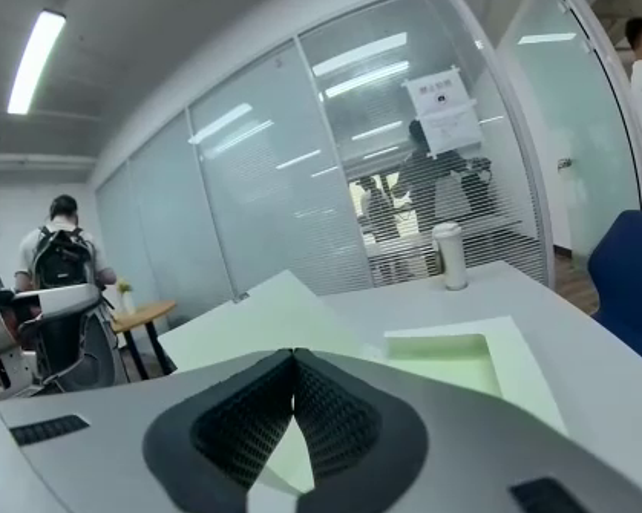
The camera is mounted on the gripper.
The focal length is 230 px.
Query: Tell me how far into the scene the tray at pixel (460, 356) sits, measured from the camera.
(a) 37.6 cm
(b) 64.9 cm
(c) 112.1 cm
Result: a
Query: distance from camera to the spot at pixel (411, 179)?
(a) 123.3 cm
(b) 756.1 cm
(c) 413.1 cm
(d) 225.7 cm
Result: a
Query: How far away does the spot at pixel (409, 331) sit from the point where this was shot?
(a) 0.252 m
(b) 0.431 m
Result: b
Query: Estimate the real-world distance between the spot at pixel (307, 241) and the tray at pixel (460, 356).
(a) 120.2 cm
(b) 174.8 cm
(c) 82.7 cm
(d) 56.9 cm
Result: a
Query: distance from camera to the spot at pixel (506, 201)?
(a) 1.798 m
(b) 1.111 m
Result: b
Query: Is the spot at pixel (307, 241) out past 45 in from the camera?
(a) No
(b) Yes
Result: b
